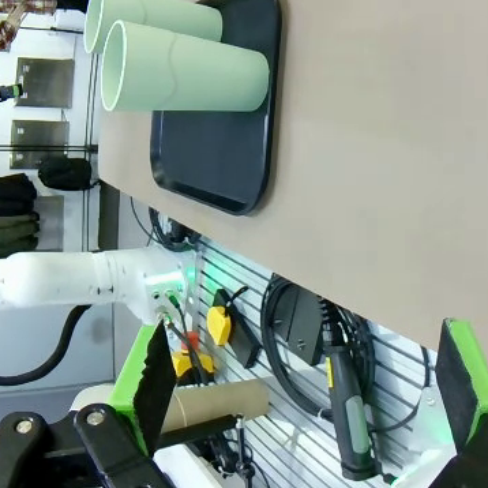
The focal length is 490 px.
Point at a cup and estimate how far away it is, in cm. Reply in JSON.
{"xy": [156, 68], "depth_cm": 42.1}
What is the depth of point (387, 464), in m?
0.57
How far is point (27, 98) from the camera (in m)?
3.73
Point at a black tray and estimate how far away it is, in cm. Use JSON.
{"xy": [210, 157], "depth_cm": 61.5}
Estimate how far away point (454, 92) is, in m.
0.32
